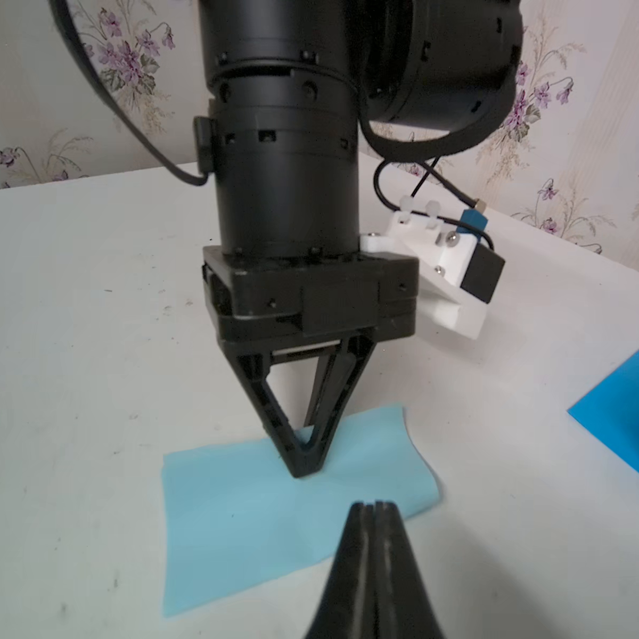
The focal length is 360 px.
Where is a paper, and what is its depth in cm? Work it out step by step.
Pixel: (254, 524)
Endpoints: (167, 535), (413, 447)
Size in pixels = √((413 − 167)² + (535 − 447)²) = 261 px
True size ≈ 12.2 cm
Distance from the camera = focal length × true size / size in pixels = 360 × 12.2 / 261 = 16.8 cm
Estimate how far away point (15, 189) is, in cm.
38.3
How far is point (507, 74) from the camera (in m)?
0.163
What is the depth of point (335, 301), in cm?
11.8
